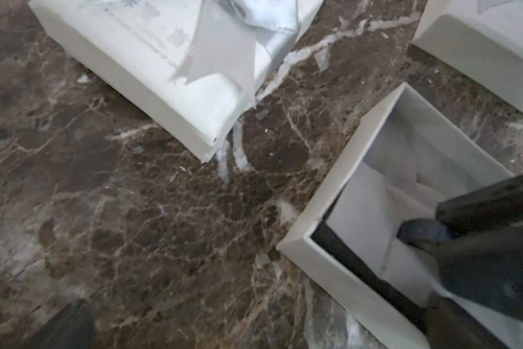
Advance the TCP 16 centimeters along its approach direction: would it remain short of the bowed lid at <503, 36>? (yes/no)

no

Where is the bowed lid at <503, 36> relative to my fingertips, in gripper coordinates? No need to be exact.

12 centimeters to the right, 5 centimeters up, 10 centimeters forward

